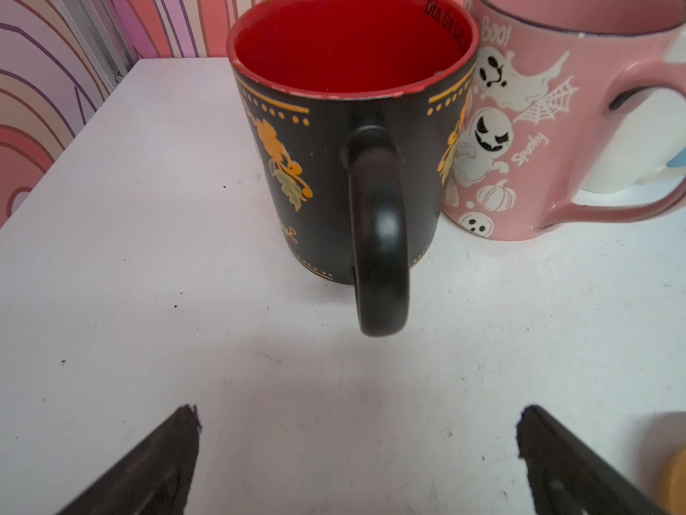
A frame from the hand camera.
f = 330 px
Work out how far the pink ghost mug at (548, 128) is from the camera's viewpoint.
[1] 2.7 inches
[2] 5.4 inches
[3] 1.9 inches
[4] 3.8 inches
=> [2]
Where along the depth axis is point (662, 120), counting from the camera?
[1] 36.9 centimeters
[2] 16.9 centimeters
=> [2]
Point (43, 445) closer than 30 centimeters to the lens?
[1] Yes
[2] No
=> [1]
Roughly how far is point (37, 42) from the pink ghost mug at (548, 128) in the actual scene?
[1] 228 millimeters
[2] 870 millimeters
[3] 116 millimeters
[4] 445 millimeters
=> [4]
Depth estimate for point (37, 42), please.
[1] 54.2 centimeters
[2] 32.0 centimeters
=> [2]
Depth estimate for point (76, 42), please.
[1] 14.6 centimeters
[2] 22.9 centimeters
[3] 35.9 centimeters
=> [3]
